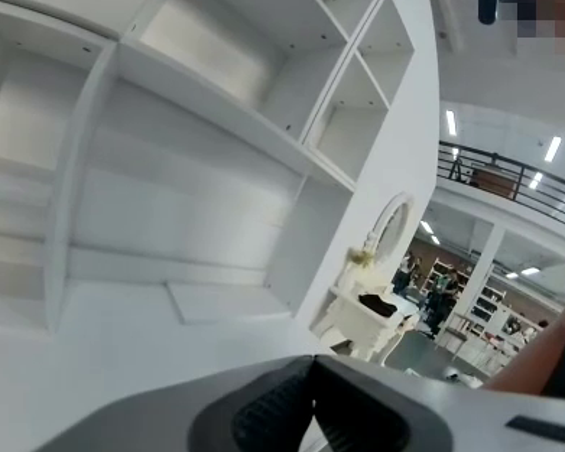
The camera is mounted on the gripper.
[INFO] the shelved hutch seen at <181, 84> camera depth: 0.35 m
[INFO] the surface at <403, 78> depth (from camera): 0.63 m
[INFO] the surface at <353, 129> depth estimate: 0.73 m
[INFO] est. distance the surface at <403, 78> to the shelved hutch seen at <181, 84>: 0.71 m
